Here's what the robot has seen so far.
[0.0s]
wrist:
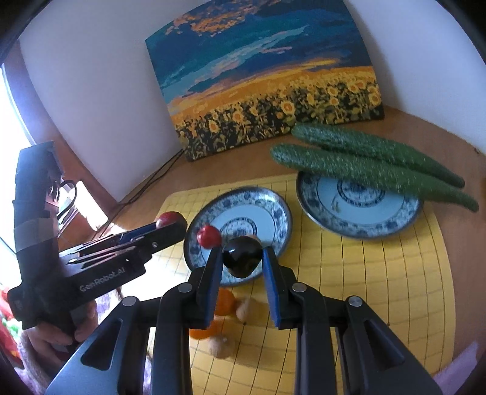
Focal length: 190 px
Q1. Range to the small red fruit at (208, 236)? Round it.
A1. About 22 cm from the camera.

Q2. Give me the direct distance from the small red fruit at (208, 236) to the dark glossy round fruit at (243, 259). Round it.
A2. I'd say 11 cm.

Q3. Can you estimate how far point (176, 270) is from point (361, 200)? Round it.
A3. That's roughly 26 cm.

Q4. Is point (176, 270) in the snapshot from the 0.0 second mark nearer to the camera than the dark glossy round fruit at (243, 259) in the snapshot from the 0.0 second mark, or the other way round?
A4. Pretty sure it's the dark glossy round fruit at (243, 259) in the snapshot from the 0.0 second mark.

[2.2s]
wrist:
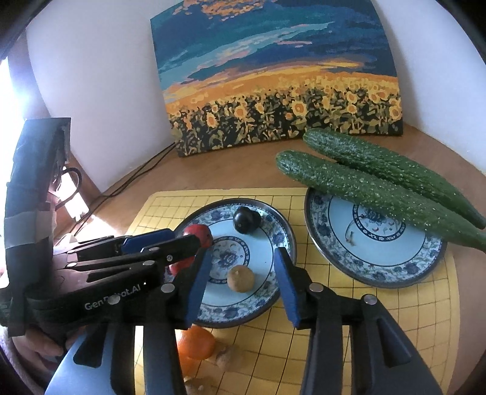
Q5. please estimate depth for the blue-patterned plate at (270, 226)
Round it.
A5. Estimated at 19 cm.

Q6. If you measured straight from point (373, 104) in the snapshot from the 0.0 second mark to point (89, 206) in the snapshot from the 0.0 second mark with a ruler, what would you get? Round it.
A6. About 80 cm.

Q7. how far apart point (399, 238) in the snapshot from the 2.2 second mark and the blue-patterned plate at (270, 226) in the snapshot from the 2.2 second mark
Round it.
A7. approx 14 cm

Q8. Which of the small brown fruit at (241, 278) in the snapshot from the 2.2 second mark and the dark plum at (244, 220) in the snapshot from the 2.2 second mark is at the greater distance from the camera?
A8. Looks like the dark plum.

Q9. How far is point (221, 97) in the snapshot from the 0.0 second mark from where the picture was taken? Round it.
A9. Depth: 36 cm.

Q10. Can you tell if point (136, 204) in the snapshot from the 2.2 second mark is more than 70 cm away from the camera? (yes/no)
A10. No.

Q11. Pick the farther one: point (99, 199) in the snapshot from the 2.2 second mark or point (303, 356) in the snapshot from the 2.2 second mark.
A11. I think point (99, 199) in the snapshot from the 2.2 second mark.

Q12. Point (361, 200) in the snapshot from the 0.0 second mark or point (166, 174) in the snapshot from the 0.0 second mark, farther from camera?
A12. Point (166, 174) in the snapshot from the 0.0 second mark, it's more distant.

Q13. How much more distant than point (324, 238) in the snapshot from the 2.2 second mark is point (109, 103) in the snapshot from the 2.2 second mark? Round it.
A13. Just about 17 cm.

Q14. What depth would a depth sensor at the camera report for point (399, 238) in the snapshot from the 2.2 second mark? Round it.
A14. Somewhere near 14 cm.

